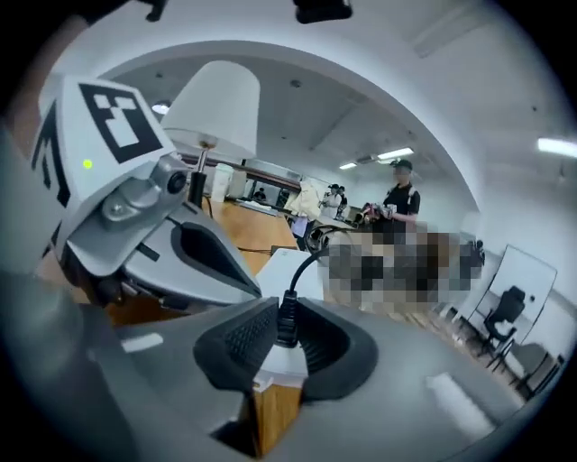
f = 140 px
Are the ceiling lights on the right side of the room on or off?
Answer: On
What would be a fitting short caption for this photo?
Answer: Robot gripper holding a cable in a workroom
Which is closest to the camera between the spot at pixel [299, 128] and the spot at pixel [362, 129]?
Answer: the spot at pixel [362, 129]
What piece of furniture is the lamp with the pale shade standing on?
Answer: The lamp is standing on a wooden table.
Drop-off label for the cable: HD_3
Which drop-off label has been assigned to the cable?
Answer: HD_3
